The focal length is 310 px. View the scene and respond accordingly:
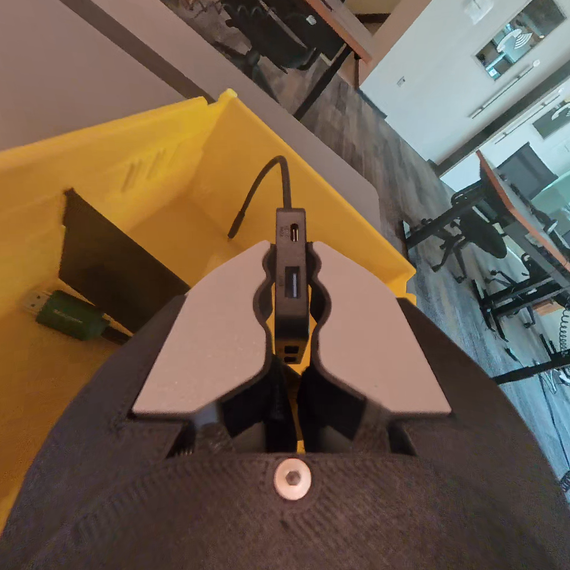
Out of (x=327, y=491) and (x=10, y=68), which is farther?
(x=10, y=68)

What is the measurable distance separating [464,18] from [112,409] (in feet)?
16.03

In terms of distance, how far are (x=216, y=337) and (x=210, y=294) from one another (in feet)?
0.06

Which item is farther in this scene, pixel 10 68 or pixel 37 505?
pixel 10 68

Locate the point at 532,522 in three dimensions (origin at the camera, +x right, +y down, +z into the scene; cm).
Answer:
(3.9, 3.7, 5.0)

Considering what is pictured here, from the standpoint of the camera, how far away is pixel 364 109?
3.83m

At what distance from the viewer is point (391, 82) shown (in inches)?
151.51

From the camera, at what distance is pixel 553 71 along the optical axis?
3.47 metres

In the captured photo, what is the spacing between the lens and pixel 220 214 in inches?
11.33

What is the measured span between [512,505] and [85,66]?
0.42 meters

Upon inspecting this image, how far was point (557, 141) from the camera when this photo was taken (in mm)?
3999

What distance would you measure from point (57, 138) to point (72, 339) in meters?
0.11

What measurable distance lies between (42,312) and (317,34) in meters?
1.63

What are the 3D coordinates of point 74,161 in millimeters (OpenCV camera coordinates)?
(-92, -55, 135)

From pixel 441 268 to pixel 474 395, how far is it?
2934 millimetres

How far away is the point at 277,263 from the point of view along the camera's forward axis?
123 mm

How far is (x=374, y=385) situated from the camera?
0.231 feet

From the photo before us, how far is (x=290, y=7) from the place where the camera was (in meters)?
1.28

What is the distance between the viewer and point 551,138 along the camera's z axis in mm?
3965

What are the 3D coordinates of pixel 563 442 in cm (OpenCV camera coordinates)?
(210.9, 117.3, 238.3)
